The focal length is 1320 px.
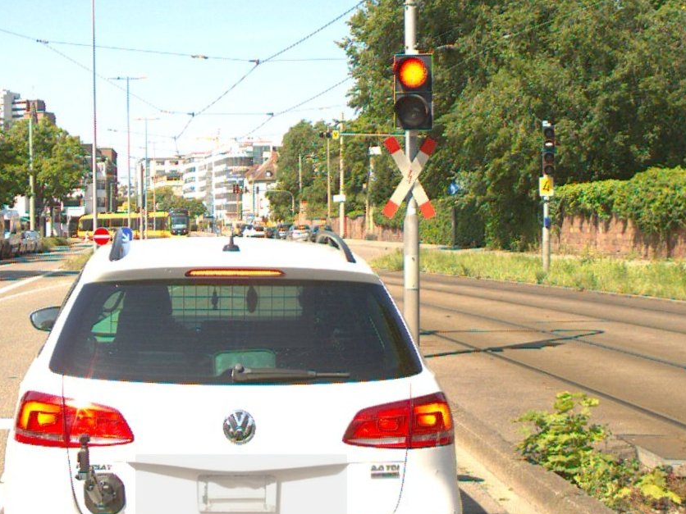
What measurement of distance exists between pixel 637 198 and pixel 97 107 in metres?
19.5

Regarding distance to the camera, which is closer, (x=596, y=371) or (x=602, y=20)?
(x=596, y=371)

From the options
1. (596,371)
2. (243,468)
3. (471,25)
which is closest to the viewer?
(243,468)

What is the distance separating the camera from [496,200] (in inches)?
2208

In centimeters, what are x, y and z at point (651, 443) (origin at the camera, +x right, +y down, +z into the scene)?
(188, 110, 842)

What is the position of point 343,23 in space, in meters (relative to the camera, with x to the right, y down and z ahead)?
(0.00, -10.02, 59.66)

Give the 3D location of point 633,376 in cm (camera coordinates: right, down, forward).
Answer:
(255, 100, 1205)

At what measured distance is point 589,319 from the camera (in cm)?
1915

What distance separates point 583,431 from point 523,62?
4508cm

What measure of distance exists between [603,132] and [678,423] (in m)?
44.2

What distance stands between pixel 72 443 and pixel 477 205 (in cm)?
5423

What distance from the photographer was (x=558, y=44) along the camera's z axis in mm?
53297

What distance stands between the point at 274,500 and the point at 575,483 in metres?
3.04

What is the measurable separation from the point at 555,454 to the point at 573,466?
8.0 inches

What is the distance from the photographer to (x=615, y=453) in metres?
7.74

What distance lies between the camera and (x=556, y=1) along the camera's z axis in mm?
54742

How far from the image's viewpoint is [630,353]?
1411 centimetres

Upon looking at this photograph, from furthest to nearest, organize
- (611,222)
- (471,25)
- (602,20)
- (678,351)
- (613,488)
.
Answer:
(471,25) > (602,20) > (611,222) > (678,351) > (613,488)

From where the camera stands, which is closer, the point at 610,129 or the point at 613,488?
the point at 613,488

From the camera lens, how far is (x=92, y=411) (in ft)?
16.6

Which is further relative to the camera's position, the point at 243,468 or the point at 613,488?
the point at 613,488

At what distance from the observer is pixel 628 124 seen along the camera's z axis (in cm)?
5283

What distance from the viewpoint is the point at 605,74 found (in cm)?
5213
